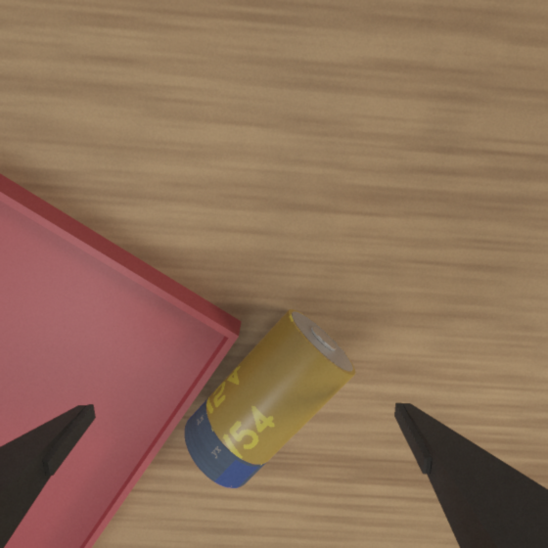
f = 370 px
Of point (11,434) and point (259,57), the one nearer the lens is point (259,57).
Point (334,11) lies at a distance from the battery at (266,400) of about 13.3 cm.
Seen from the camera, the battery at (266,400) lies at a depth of 12.2 cm.
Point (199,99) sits 12.9 cm from the camera.
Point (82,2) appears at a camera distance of 12.1 cm.
